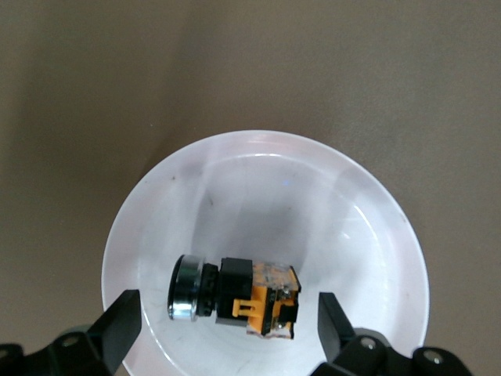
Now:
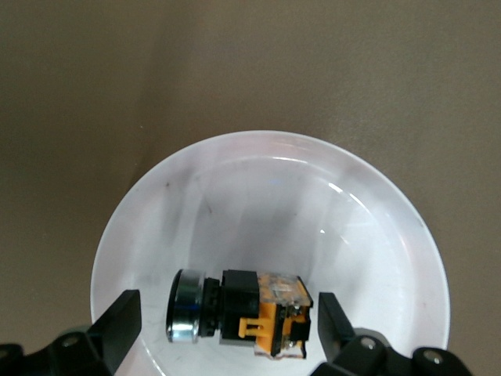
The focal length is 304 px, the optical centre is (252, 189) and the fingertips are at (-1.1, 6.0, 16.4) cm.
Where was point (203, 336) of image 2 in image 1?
[200, 315]
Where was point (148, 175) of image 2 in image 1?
[155, 169]
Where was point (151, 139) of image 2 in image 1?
[160, 136]
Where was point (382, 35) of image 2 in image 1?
[386, 36]
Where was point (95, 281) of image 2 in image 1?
[106, 264]
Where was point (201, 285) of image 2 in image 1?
[200, 269]
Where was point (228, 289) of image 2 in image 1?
[224, 274]
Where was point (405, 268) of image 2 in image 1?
[391, 261]
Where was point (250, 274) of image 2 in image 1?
[246, 262]
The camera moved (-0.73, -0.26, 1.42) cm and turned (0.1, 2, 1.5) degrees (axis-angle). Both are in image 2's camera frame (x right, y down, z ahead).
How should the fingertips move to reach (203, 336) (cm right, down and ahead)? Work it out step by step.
In image 1: (200, 315)
Lens distortion: small
Corrected for the turn = (200, 315) rotated by (-0.1, -2, -1.5) degrees = (192, 318)
Shift in y = 318 - 336 = -18 px
Pixels from centre = 318 - 189 = 129 px
Depth = (focal length * move down - pixels from centre * move ahead) / shift = (304 * (-0.26) - 129 * 1.42) / (-18) = (-79.04 - 183.18) / (-18) = -262.22 / (-18) = 14.6 cm
Right of the camera = (x - centre x) * depth / focal length = (203 - 252) * 14.6 / 304 = -2.4 cm
Down from the camera = (y - centre y) * depth / focal length = (336 - 189) * 14.6 / 304 = 7.1 cm
From the fingertips = (right, down, depth) - fingertips = (-2.4, 7.1, 14.6) - (-1.1, 6.0, 16.4) = (-1.3, 1.1, -1.8) cm
Between the fingers? yes
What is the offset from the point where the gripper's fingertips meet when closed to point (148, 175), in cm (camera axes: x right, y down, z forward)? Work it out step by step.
In image 1: (155, 169)
Lens distortion: small
Corrected for the turn = (155, 169) rotated by (-0.1, -2, -1.5) degrees = (143, 172)
Shift in x = 143 - 148 = -5 px, too small to triangulate
Depth ≈ 15.9 cm
Right of the camera = (x - centre x) * depth / focal length = (148 - 252) * 15.9 / 304 = -5.4 cm
Down from the camera = (y - centre y) * depth / focal length = (175 - 189) * 15.9 / 304 = -0.7 cm
From the fingertips = (right, down, depth) - fingertips = (-5.4, -0.7, 15.9) - (-1.1, 6.0, 16.4) = (-4.3, -6.7, -0.5) cm
Between the fingers? no
